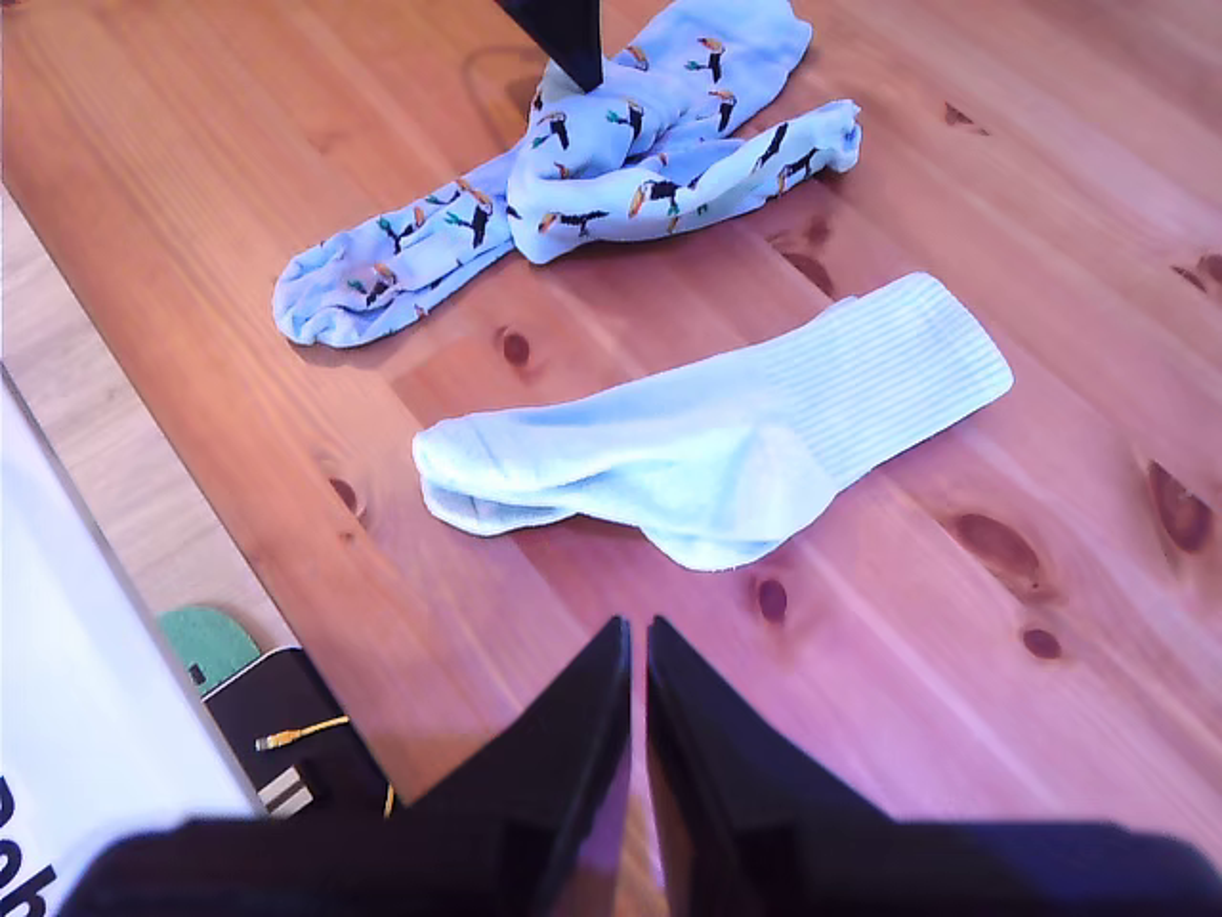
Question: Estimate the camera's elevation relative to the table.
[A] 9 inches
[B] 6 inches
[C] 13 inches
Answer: [C] 13 inches

